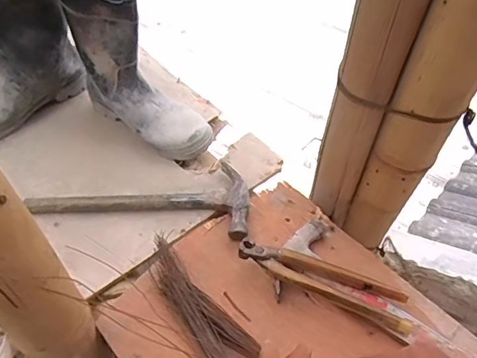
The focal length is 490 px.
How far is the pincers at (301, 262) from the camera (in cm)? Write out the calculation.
Endpoints: (239, 244), (414, 324)
Real size ~ 24.6 cm
Size in pixels = sqrt((414 - 239)**2 + (324 - 244)**2) = 192 px
Depth = focal length * real size / size in pixels = 490 * 24.6 / 192 = 62.8 cm
